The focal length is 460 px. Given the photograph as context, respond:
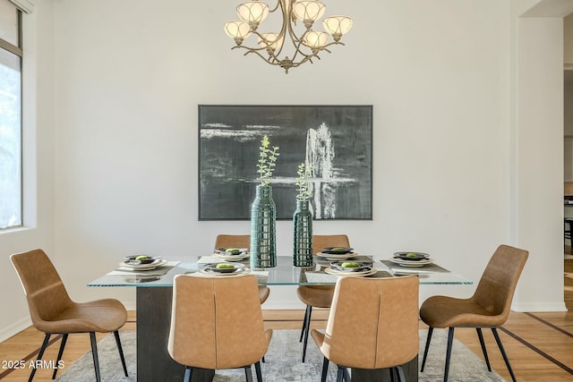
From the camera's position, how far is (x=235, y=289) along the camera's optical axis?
1.92 m

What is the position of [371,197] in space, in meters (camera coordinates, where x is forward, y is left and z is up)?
(4.40, -0.81, -0.06)

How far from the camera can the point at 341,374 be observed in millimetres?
2121

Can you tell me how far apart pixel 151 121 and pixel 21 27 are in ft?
4.37

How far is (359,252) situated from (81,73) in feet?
10.3

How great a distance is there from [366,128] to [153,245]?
2.32 metres

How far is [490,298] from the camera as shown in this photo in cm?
284

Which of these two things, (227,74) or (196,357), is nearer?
(196,357)

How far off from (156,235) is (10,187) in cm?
128

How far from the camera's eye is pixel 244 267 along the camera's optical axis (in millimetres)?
2527

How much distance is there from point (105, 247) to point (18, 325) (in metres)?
0.96

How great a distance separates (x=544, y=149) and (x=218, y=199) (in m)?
3.14

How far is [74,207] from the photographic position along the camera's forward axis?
436 centimetres

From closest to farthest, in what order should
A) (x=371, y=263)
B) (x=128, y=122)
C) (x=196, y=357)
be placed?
(x=196, y=357)
(x=371, y=263)
(x=128, y=122)

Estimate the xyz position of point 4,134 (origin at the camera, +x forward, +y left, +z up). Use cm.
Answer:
(377, 231, 46)

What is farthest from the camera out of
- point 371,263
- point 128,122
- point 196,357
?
point 128,122

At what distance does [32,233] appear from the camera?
395 cm

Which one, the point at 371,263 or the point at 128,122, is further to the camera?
the point at 128,122

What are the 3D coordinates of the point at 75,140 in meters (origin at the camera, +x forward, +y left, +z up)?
(4.36, 1.99, 0.47)

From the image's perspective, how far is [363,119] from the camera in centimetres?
440

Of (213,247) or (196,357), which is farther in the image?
(213,247)

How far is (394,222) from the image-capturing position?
445 centimetres

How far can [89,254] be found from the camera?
438 centimetres
